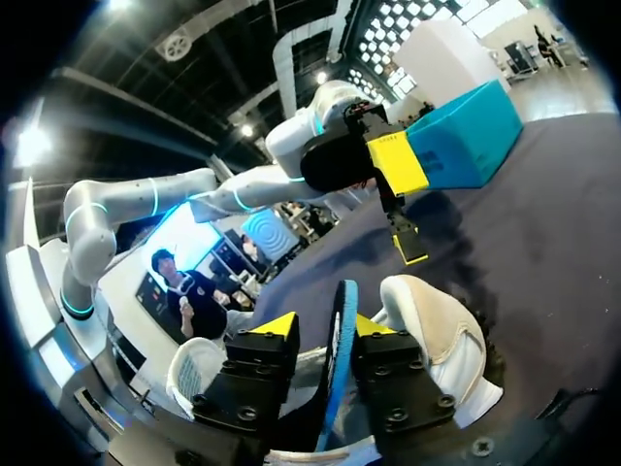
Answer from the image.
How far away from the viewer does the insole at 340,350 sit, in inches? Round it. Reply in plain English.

The camera is separated from the insole at 340,350 by 3 in.

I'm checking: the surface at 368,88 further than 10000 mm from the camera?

No.

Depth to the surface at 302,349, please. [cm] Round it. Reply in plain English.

Measured from the camera, the surface at 302,349 is 30 cm away.

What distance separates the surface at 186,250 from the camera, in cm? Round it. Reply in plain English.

The surface at 186,250 lies at roughly 178 cm from the camera.

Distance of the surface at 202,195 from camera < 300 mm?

No.

